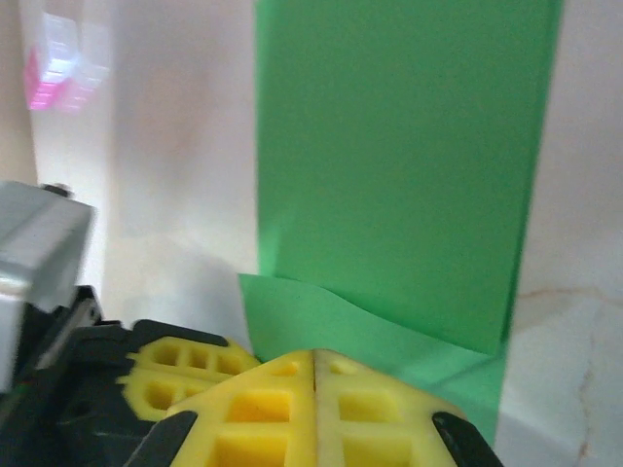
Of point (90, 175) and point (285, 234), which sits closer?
point (285, 234)

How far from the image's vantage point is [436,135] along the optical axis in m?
0.10

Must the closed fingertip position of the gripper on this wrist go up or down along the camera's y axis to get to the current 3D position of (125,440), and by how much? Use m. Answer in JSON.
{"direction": "down", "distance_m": 0.029}

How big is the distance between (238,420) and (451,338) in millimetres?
59

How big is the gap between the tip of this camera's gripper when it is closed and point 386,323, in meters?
0.03

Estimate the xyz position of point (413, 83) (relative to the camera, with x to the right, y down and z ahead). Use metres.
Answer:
(0.028, -0.040, 0.101)

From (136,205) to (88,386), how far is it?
6.33 inches

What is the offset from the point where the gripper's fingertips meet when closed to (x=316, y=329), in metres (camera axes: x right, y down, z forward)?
(0.001, 0.002, 0.047)

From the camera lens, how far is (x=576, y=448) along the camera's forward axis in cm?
8.3

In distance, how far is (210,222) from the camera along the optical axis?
190 millimetres

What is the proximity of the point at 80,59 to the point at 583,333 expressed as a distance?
1.289 feet

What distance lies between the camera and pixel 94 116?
313mm

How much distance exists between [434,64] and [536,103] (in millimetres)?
27

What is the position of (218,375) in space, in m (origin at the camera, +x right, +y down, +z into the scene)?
(-0.035, 0.054, 0.146)

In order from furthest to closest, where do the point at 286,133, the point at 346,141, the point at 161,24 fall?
1. the point at 161,24
2. the point at 286,133
3. the point at 346,141

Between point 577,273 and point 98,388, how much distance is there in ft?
0.47

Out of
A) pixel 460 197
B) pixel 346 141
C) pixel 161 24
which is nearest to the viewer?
pixel 460 197

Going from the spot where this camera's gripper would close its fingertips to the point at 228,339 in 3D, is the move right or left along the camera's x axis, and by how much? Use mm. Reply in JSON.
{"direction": "left", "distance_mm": 36}

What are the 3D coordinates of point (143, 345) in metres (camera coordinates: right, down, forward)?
(-0.064, 0.043, 0.146)

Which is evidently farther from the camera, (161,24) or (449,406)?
(161,24)

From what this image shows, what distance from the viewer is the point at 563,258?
80 mm

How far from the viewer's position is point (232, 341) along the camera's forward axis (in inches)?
6.46

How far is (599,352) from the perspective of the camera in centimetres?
7.7

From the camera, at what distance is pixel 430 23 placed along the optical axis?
9.6 cm

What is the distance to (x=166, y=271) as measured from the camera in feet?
0.78

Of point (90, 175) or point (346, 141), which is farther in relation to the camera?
point (90, 175)

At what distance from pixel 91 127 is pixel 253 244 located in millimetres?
249
